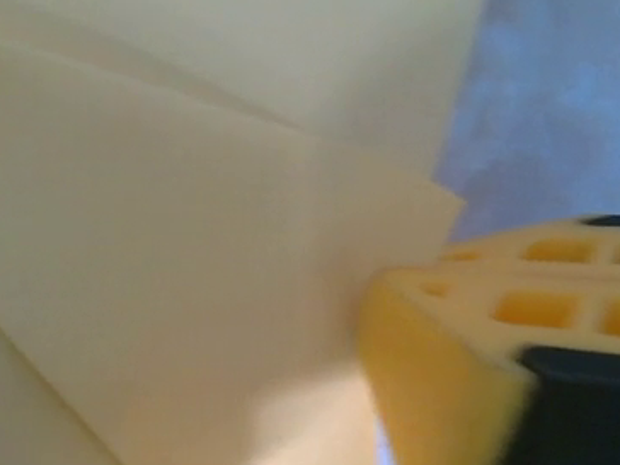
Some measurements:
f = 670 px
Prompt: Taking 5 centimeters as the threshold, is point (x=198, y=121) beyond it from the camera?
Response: yep

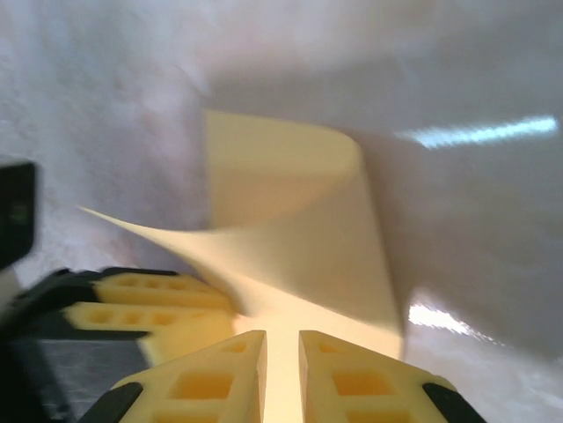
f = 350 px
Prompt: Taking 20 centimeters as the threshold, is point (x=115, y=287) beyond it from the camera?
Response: nope

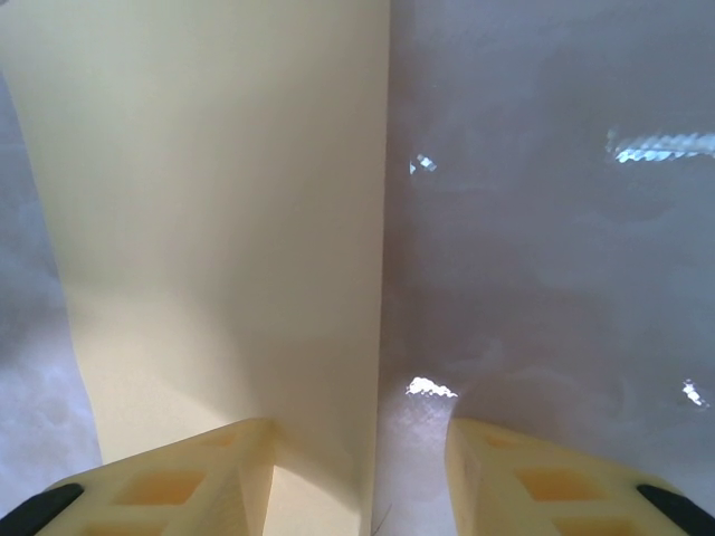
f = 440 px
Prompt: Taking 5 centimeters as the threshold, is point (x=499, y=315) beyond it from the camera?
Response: yep

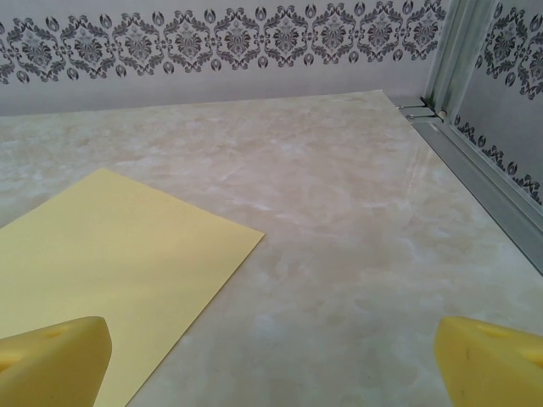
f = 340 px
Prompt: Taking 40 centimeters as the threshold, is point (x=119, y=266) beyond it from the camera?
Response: nope

